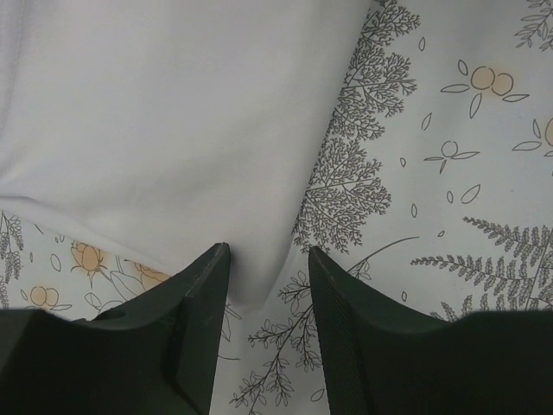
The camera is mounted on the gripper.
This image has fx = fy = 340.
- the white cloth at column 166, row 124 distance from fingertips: 7.5 centimetres
